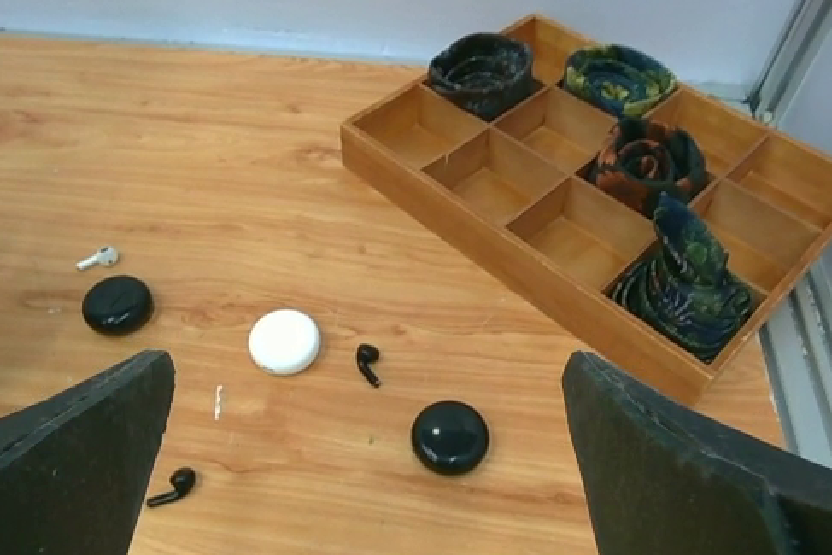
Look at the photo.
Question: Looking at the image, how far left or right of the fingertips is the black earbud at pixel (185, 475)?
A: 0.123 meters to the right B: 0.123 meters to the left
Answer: B: 0.123 meters to the left

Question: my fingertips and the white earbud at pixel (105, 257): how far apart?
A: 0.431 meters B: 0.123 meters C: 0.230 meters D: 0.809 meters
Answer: A: 0.431 meters

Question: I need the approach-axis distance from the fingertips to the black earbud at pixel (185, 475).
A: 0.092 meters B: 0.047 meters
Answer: A: 0.092 meters

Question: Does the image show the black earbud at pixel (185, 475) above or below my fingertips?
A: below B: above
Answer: A: below

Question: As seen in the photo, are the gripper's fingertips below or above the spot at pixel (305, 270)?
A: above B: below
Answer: B: below

